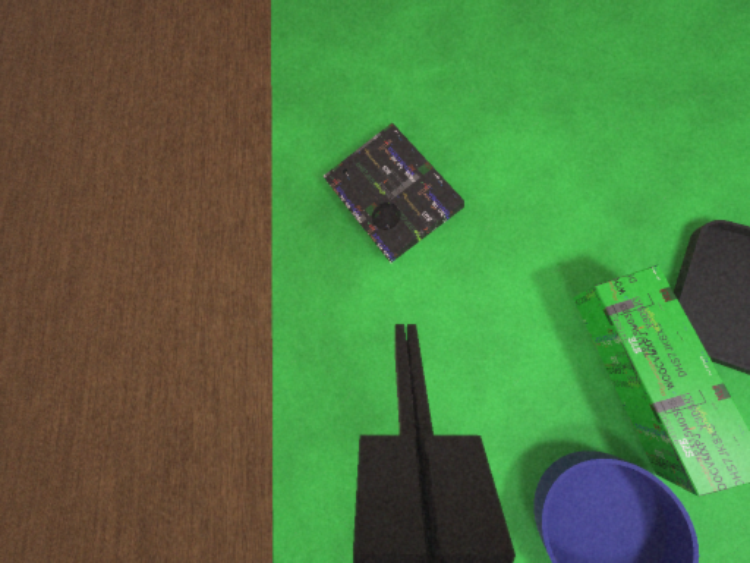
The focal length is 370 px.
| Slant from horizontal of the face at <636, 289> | 0 deg |
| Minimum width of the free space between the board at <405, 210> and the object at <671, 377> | 5.3 inches |
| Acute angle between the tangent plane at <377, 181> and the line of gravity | 90 deg |
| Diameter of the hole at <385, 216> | 1.2 inches |
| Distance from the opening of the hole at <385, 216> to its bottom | 0.4 inches |
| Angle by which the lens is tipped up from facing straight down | 17 deg |
